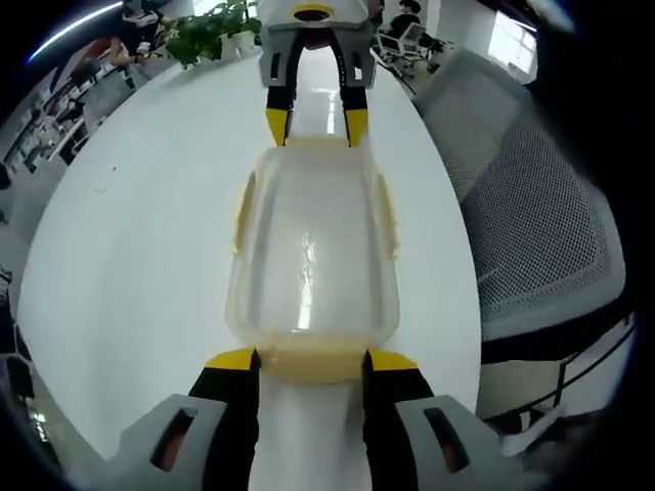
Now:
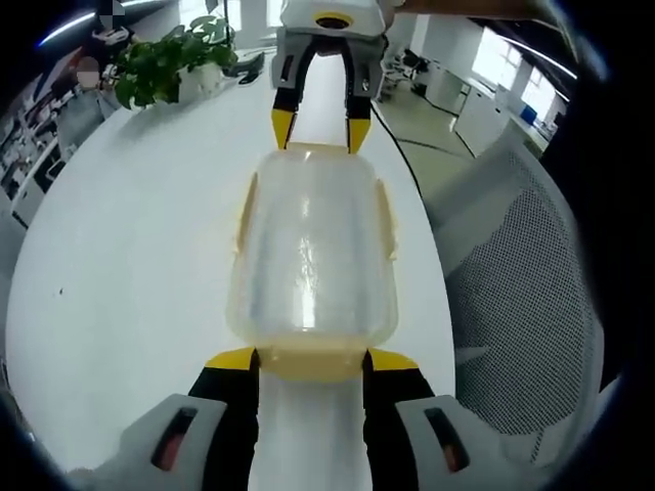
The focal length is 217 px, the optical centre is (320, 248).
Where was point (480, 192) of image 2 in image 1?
[448, 84]
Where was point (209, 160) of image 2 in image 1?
[256, 81]
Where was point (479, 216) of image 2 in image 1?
[450, 98]
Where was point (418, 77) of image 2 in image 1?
[433, 57]
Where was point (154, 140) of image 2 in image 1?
[204, 81]
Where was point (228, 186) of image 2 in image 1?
hidden
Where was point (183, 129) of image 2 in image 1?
[230, 72]
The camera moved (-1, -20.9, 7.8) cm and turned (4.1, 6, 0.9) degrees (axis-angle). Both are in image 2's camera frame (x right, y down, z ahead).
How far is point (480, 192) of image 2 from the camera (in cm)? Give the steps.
Same point in image 1: (448, 84)
Lens distortion: too large to triangulate
Estimated depth ~ 21.9 cm
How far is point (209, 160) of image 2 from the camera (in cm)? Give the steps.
Same point in image 1: (256, 81)
Lens distortion: too large to triangulate
Estimated depth ~ 30.3 cm
